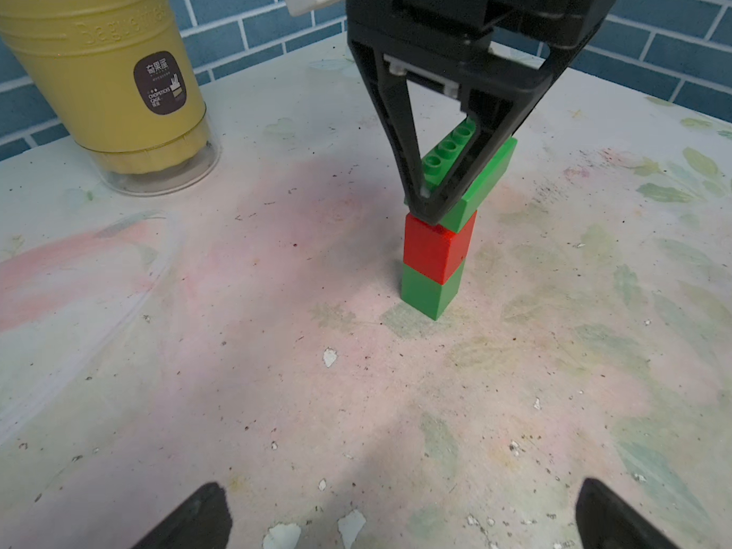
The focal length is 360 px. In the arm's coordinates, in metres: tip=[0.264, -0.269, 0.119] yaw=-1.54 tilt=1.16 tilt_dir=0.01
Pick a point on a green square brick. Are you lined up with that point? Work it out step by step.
Green square brick: at (428, 294)
Where the gripper would land, going straight down: (392, 538)
Error right in the image ≈ 0.023 m
Error up in the image ≈ 0.124 m
Image right, in the arm's axes = (cos(yaw), sin(yaw)) = (cos(-1.54), sin(-1.54)) = (0.031, -1.000)
Image up, in the arm's axes = (-sin(yaw), cos(yaw)) = (1.000, 0.031)
Move = error right × image right + error up × image up = 0.023 × (0.031, -1.000) + 0.124 × (1.000, 0.031) = (0.125, -0.019) m
Goal = tip + move = (0.264, -0.269) + (0.125, -0.019) = (0.389, -0.288) m
Length of the move = √(0.125² + (-0.019)²) = 0.126 m
Lined up (within 0.02 m)? 0.126 ≥ 0.02, so no
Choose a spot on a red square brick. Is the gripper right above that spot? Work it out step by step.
Red square brick: at (434, 249)
Where the gripper would land, going straight down: (392, 538)
Error right in the image ≈ 0.022 m
Error up in the image ≈ 0.123 m
Image right, in the arm's axes = (cos(yaw), sin(yaw)) = (cos(-1.54), sin(-1.54)) = (0.031, -1.000)
Image up, in the arm's axes = (-sin(yaw), cos(yaw)) = (1.000, 0.031)
Move = error right × image right + error up × image up = 0.022 × (0.031, -1.000) + 0.123 × (1.000, 0.031) = (0.124, -0.018) m
Goal = tip + move = (0.264, -0.269) + (0.124, -0.018) = (0.388, -0.287) m
Length of the move = √(0.124² + (-0.018)²) = 0.125 m
Lined up (within 0.02 m)? 0.125 ≥ 0.02, so no
